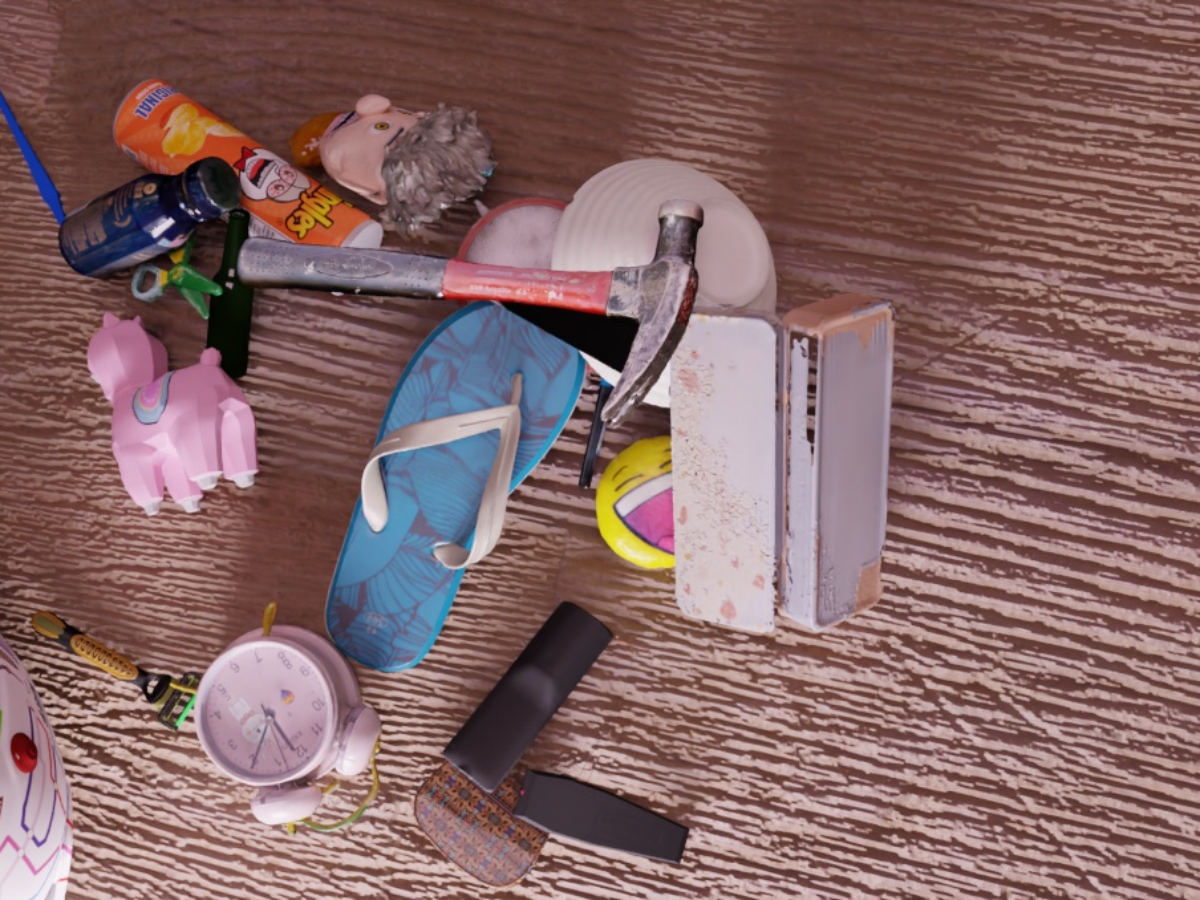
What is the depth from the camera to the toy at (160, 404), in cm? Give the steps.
Edges: (139, 319), (139, 507)
True span parallel to the image plane: about 13.8 cm
Apparent span = 507 - 319 = 188 px
Focal length: about 1220 px
Depth = focal length * true span / apparent span = 1220 * 13.8 / 188 = 89.6 cm
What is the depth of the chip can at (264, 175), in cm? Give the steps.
Edges: (131, 90), (378, 246)
True span parallel to the image plane: about 21.9 cm
Apparent span = sqrt((378 - 131)^2 + (246 - 90)^2) = 292 px
Depth = focal length * true span / apparent span = 1220 * 21.9 / 292 = 91.5 cm
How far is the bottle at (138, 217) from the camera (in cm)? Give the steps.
Edges: (64, 258), (236, 173)
True span parallel to the image plane: about 14.1 cm
Apparent span = sqrt((236 - 64)^2 + (258 - 173)^2) = 192 px
Depth = focal length * true span / apparent span = 1220 * 14.1 / 192 = 89.6 cm
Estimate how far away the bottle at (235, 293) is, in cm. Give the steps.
Edges: (239, 208), (226, 373)
True span parallel to the image plane: about 12.3 cm
Apparent span = sqrt((239 - 226)^2 + (373 - 208)^2) = 166 px
Depth = focal length * true span / apparent span = 1220 * 12.3 / 166 = 90.4 cm
